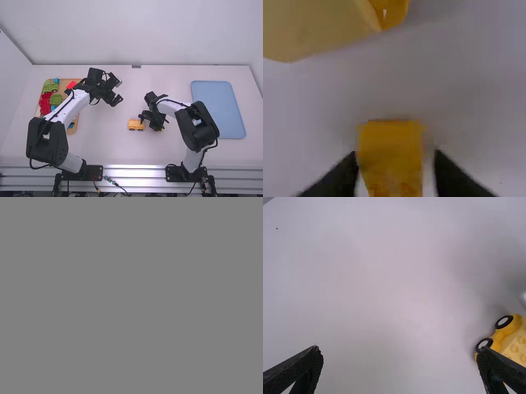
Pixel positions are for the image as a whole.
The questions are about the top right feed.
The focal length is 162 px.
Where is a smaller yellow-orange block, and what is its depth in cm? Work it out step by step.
Position in the image: (391, 145)
Edge pixels: (357, 158), (421, 158)
Size in pixels = 421 - 357 = 64 px
Real size ≈ 3.0 cm
Distance = focal length * real size / size in pixels = 162 * 3.0 / 64 = 7.6 cm
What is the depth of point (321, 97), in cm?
8.6
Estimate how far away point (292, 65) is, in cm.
7.8
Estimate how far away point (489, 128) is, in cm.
8.6
